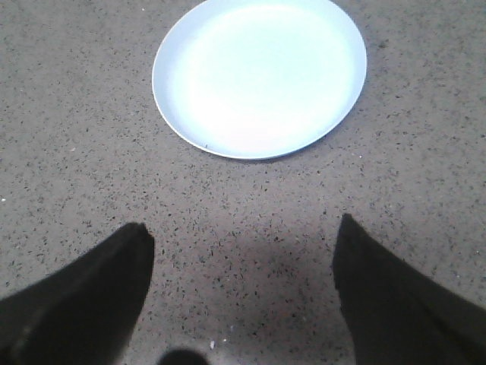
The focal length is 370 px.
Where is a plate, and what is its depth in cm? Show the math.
Pixel: (255, 77)
Endpoints: (152, 79), (364, 79)
Size in pixels = 364 - 152 = 212 px
True size ≈ 18.0 cm
Distance from the camera = focal length · true size / size in pixels = 370 · 18.0 / 212 = 31.4 cm
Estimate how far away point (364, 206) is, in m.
0.27
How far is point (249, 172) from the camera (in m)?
0.30
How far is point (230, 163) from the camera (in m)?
0.31
